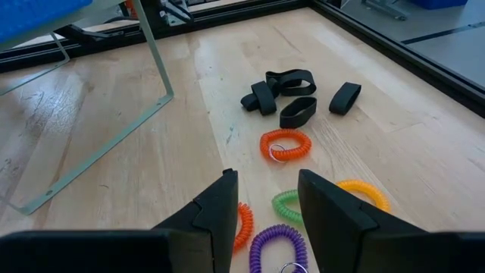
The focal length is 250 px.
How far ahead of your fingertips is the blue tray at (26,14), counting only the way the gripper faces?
About 11.2 centimetres
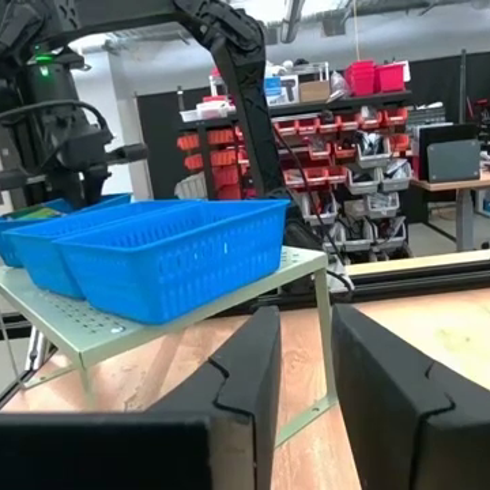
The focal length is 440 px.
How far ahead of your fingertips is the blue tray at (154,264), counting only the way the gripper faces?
About 14.5 centimetres
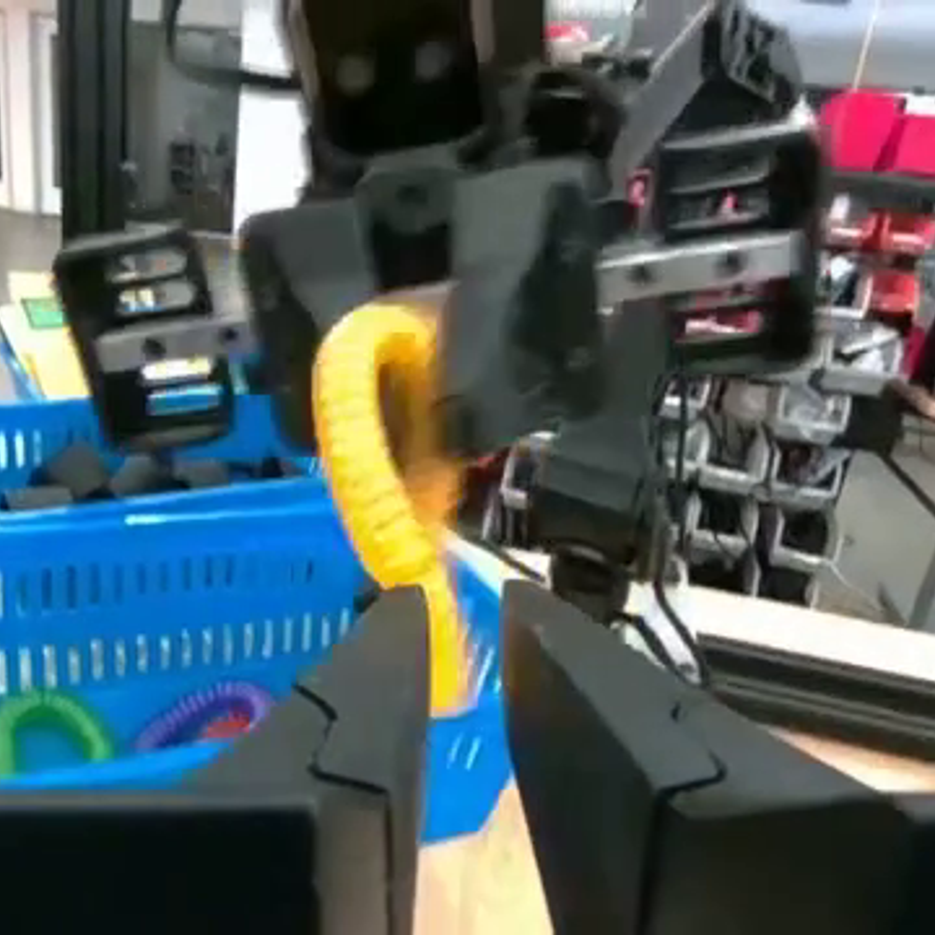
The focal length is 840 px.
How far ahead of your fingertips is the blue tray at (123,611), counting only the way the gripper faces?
About 13.1 centimetres
